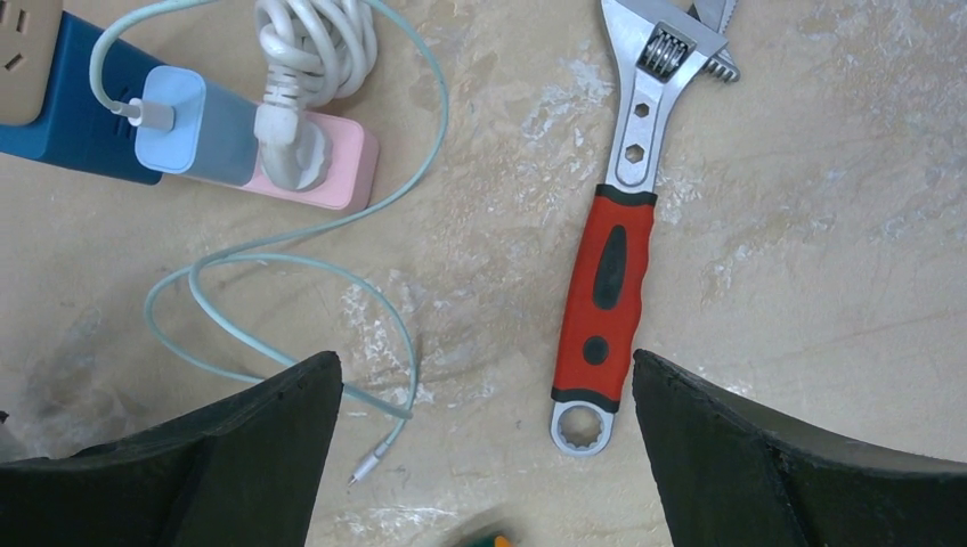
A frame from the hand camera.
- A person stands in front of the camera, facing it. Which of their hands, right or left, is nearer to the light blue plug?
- right
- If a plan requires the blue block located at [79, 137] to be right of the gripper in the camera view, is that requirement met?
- no
